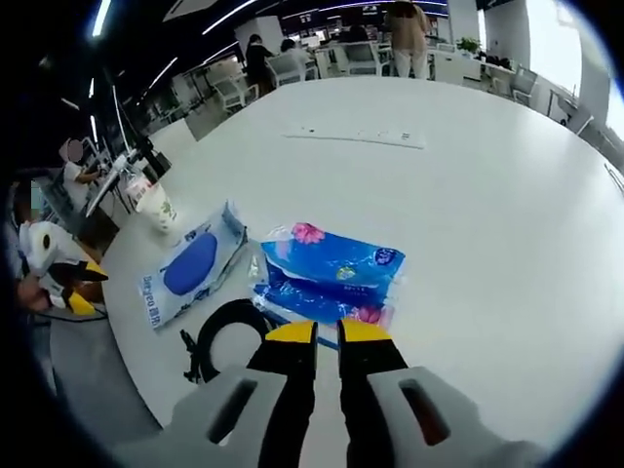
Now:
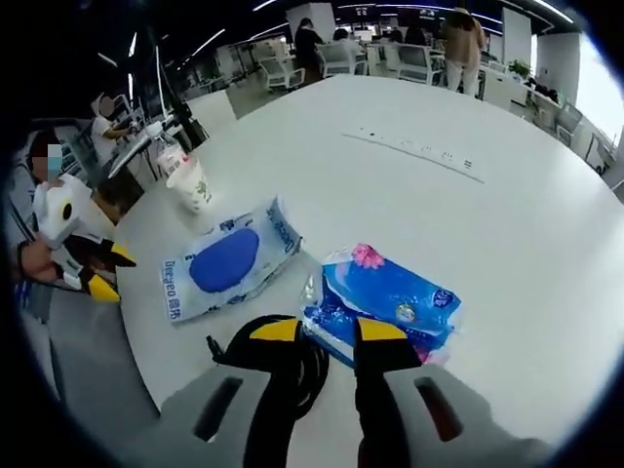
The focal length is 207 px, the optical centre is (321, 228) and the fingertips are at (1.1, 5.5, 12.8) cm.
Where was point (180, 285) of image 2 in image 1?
[158, 294]
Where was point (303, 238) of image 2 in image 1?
[247, 228]
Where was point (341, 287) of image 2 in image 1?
[281, 260]
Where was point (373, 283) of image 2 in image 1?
[314, 254]
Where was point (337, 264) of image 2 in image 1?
[277, 242]
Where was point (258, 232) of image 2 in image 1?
[216, 234]
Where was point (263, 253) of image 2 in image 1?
[220, 251]
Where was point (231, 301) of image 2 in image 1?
[198, 297]
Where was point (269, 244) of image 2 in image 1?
[224, 241]
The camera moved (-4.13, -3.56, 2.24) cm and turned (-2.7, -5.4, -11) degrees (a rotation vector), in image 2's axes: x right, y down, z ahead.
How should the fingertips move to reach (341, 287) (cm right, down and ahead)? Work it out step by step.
In image 1: (281, 260)
Lens distortion: small
Corrected for the turn = (281, 260) rotated by (2.7, 5.4, 11) degrees = (297, 244)
Shift in x = 297 - 341 = -44 px
Pixels from centre = 297 - 321 = -24 px
Depth = (focal length × move right - pixels from centre × move ahead) / shift = (207 × (-4.13) - (-24) × 2.24) / (-44) = (-854.91 - (-53.76)) / (-44) = -801.15 / (-44) = 18.2 cm
Right of the camera ≈ 1.9 cm
Down from the camera ≈ 5.3 cm
Offset = (right, down, depth) - fingertips = (1.9, 5.3, 18.2) - (1.1, 5.5, 12.8) = (0.8, -0.2, 5.4) cm
Between the fingers? no
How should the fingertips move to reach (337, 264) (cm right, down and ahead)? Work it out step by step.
In image 1: (277, 242)
Lens distortion: small
Corrected for the turn = (277, 242) rotated by (2.7, 5.4, 11) degrees = (296, 225)
Shift in x = 296 - 337 = -41 px
Pixels from centre = 296 - 321 = -25 px
Depth = (focal length × move right - pixels from centre × move ahead) / shift = (207 × (-4.13) - (-25) × 2.24) / (-41) = (-854.91 - (-56)) / (-41) = -798.91 / (-41) = 19.5 cm
Right of the camera = (x - centre x) × depth / focal length = (337 - 321) × 19.5 / 207 = 1.5 cm
Down from the camera = (y - centre y) × depth / focal length = (264 - 228) × 19.5 / 207 = 3.4 cm
Offset = (right, down, depth) - fingertips = (1.5, 3.4, 19.5) - (1.1, 5.5, 12.8) = (0.4, -2.1, 6.7) cm
Between the fingers? no
